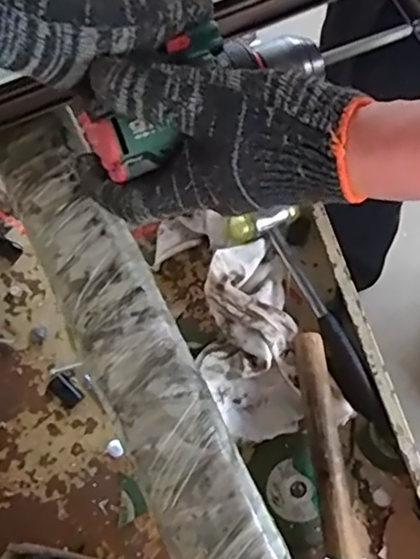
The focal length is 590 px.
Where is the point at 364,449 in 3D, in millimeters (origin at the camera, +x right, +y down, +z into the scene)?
(151, 166, 555)

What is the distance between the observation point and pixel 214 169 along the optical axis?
307 mm

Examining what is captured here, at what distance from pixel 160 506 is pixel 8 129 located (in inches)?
10.69

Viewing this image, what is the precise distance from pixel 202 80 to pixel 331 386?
34.8cm

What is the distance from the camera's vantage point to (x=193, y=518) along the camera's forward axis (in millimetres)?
324

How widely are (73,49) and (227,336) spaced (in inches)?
13.22

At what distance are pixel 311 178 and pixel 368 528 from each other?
378 mm

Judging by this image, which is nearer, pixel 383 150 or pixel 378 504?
pixel 383 150

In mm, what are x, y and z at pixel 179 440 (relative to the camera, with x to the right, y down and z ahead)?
(-18, 95, 340)

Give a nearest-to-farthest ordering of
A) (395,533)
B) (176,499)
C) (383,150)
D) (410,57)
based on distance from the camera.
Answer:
(383,150) → (176,499) → (395,533) → (410,57)

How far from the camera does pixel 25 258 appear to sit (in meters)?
0.649

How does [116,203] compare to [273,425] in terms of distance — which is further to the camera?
[273,425]

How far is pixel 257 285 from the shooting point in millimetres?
608

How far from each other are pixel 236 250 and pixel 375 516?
292 millimetres

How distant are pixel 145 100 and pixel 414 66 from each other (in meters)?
1.120

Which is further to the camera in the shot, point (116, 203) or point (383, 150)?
point (116, 203)

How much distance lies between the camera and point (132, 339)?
0.363 meters

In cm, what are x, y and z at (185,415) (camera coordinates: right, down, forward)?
(-1.4, 8.1, 34.6)

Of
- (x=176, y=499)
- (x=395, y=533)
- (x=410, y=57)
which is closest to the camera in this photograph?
(x=176, y=499)

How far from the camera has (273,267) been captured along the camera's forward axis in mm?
612

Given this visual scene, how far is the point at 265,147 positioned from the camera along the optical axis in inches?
11.53

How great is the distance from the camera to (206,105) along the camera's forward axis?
11.58 inches

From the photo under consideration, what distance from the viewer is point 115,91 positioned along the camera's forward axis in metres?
0.296
